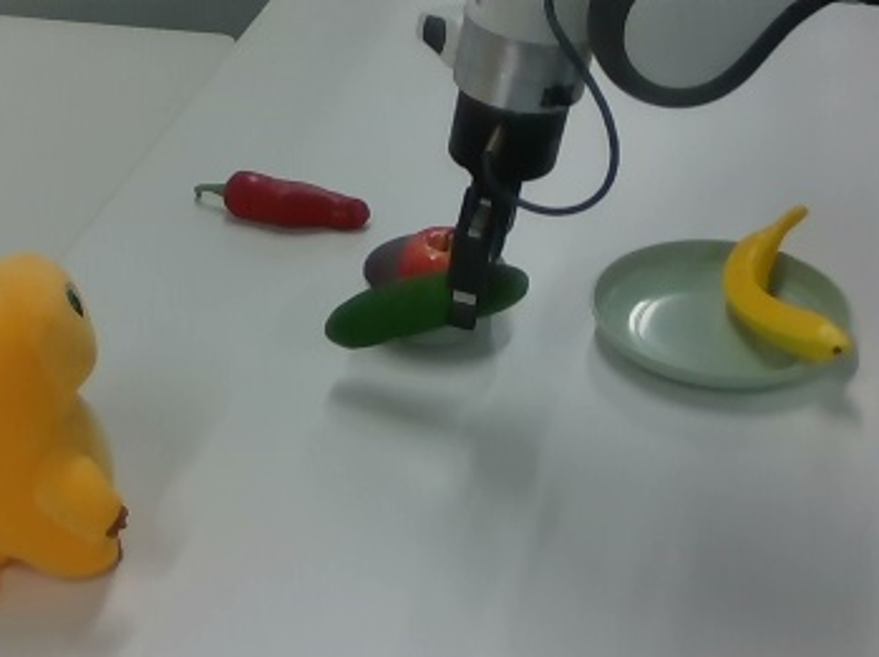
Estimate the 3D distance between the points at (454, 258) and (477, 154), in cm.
7.1
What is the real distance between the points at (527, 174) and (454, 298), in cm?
11.4
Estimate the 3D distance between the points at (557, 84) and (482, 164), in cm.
7.5
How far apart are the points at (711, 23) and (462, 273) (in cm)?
27.6
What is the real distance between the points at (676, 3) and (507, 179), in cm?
20.8
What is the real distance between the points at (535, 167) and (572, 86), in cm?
6.1
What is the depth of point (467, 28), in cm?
99.3
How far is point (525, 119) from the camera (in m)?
1.01
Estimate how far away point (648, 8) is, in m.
0.85
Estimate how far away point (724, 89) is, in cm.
87.7
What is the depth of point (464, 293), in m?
1.09
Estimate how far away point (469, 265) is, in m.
1.05
